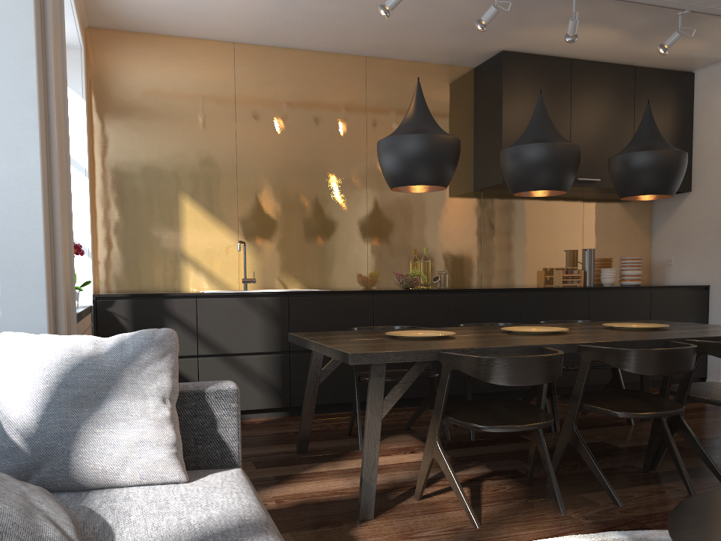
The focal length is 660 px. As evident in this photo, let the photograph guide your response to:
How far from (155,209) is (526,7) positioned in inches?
118

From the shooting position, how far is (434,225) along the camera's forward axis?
5764mm

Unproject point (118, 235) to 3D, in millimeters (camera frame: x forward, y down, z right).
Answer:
(4924, -257, -1790)

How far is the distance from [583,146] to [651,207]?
4.39ft

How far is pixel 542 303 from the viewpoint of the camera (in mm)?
5289

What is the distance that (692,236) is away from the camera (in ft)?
19.8

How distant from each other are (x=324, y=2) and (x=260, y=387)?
2607 mm

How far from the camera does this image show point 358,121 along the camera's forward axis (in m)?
5.55

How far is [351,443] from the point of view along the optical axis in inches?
151

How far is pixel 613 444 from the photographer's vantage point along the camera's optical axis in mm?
3780

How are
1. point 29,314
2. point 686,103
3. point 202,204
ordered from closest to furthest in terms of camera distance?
point 29,314 < point 202,204 < point 686,103

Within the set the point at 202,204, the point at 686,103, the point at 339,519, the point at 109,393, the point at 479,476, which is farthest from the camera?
the point at 686,103

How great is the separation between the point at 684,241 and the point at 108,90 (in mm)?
5062

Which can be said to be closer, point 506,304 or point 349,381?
point 349,381

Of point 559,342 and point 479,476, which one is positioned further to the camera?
point 479,476

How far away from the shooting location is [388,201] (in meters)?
5.63

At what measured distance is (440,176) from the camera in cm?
319

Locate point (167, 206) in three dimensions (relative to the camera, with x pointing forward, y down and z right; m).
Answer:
(5.04, -0.48, -1.45)

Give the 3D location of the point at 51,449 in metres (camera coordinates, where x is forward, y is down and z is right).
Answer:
(1.62, 0.45, -0.77)

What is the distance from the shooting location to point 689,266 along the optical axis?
6.06 meters

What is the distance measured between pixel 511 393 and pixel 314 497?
2742mm

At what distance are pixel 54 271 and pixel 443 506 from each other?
1802 millimetres

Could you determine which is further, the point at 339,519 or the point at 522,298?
the point at 522,298
